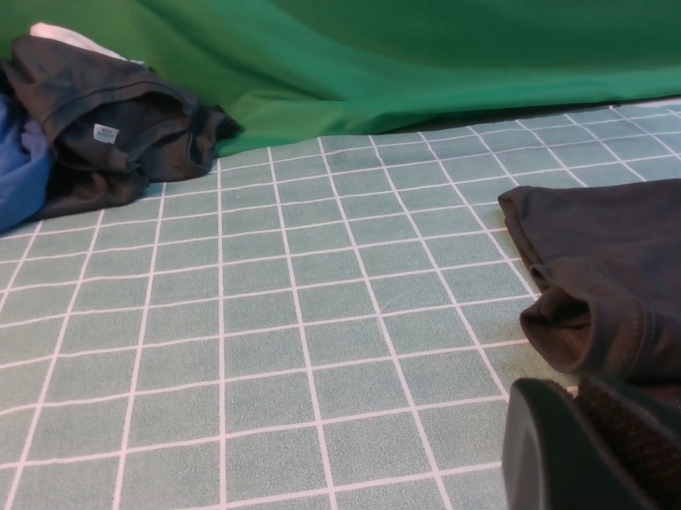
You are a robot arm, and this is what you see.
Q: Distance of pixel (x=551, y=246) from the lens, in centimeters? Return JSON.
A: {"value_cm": 42.7}
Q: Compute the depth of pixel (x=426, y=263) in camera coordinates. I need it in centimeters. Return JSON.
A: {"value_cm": 43.1}
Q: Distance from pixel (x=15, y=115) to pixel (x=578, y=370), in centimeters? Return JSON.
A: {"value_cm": 45.8}
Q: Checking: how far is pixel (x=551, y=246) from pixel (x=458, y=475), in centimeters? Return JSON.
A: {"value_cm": 19.4}
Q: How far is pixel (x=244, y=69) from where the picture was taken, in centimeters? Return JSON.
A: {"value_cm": 57.2}
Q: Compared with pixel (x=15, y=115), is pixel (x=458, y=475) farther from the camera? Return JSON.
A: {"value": false}
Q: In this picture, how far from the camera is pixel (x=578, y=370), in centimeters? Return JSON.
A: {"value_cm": 29.6}
